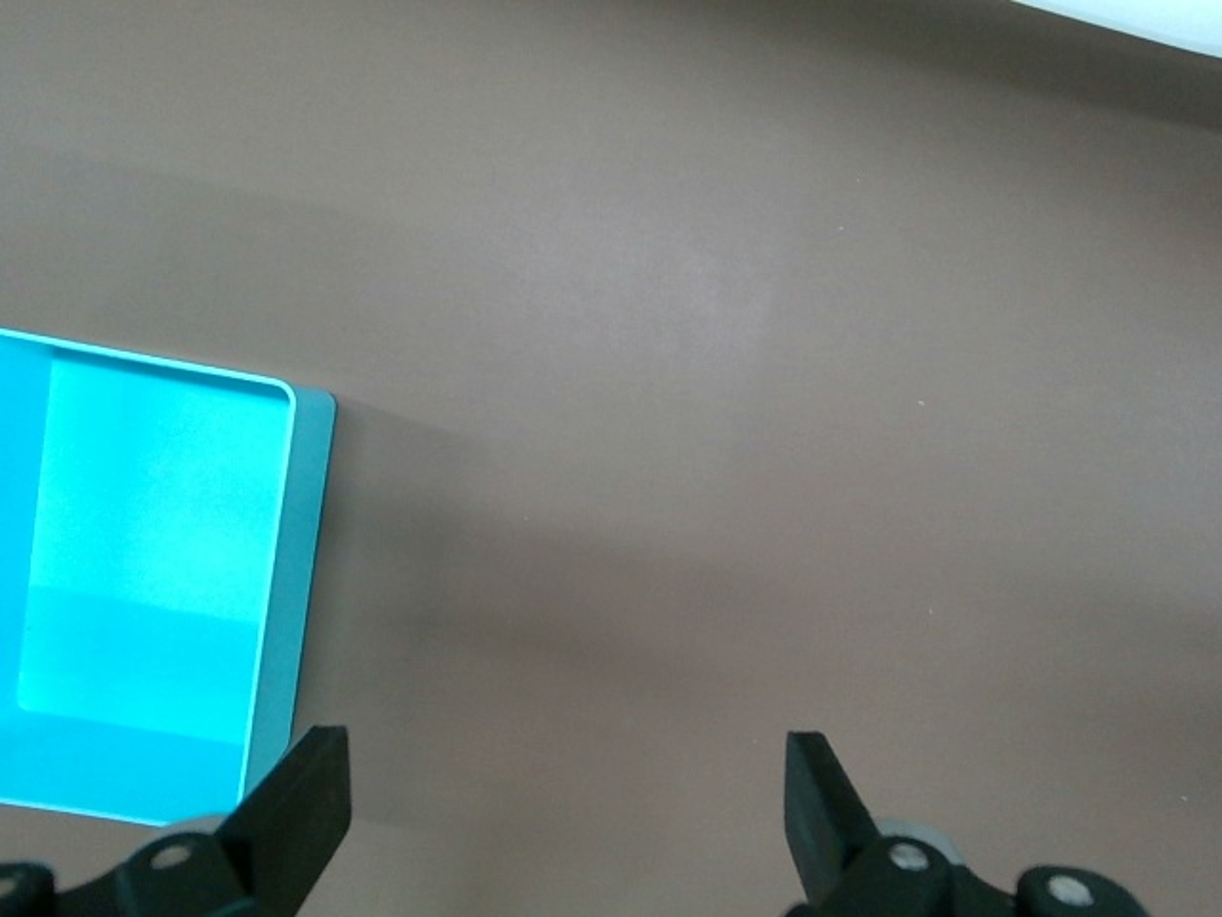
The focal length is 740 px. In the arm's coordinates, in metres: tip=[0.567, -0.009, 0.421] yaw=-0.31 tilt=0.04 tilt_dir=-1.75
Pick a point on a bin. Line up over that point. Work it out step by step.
Bin: pixel (287, 574)
Going straight down, the gripper lands at: (601, 475)
Offset right in the picture ≈ -0.224 m
Offset up in the picture ≈ -0.057 m
Picture right, in the arm's axes = (cos(yaw), sin(yaw)) = (cos(-0.31), sin(-0.31)) = (0.952, -0.305)
Picture up, in the arm's axes = (-sin(yaw), cos(yaw)) = (0.305, 0.952)
Move = offset right · picture right + offset up · picture up = -0.224 · (0.952, -0.305) + (-0.057) · (0.305, 0.952) = (-0.231, 0.014) m
Goal = tip + move = (0.567, -0.009) + (-0.231, 0.014) = (0.336, 0.005) m
Distance to move = √((-0.231)² + 0.014²) = 0.231 m
Lined up already (within 0.02 m)? 0.231 ≥ 0.02, so no
